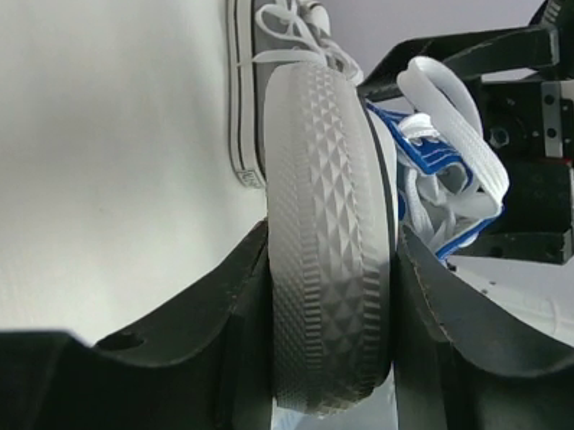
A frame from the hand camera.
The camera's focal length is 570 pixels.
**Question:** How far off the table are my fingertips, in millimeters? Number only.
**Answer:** 186

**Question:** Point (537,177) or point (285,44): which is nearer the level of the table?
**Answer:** point (285,44)

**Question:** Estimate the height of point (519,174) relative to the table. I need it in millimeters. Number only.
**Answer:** 235

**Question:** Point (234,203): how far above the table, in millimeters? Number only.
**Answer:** 0

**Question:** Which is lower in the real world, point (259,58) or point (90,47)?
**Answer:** point (90,47)

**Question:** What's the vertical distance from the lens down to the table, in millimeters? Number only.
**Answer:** 234

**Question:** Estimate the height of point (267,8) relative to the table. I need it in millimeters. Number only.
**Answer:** 38

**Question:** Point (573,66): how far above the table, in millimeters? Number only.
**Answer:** 279

